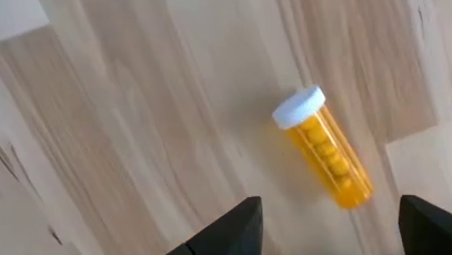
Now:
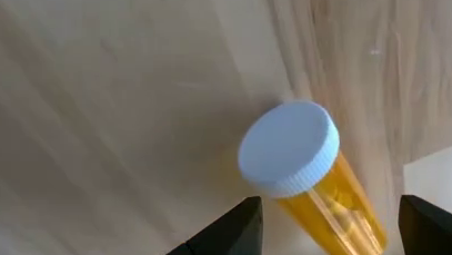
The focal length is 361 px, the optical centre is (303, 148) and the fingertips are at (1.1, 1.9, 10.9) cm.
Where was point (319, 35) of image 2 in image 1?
[311, 36]
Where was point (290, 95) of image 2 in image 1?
[301, 84]
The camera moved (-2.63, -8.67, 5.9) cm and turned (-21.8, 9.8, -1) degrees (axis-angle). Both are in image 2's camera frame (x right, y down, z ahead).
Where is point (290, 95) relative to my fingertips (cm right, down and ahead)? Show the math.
Match in image 1: (301, 84)
Lens distortion: small
Corrected for the turn = (301, 84) rotated by (21.8, -9.8, 1) degrees = (235, -80)
Disparity in y = -80 − 95 = -175 px
Pixels from centre = -80 − 148 = -228 px
Depth = (focal length × move down − pixels from centre × move ahead) / disparity = (361 × (-8.67) − (-228) × 5.9) / (-175) = (-3129.87 − (-1345.2)) / (-175) = -1784.67 / (-175) = 10.2 cm
Right of the camera = (x − centre x) × depth / focal length = (290 − 303) × 10.2 / 361 = -0.4 cm
Down from the camera = (y − centre y) × depth / focal length = (95 − 148) × 10.2 / 361 = -1.5 cm
From the fingertips = (right, down, depth) − fingertips = (-0.4, -1.5, 10.2) − (1.1, 1.9, 10.9) = (-1.5, -3.4, -0.7) cm
Would closing now pinch that exact spot? no
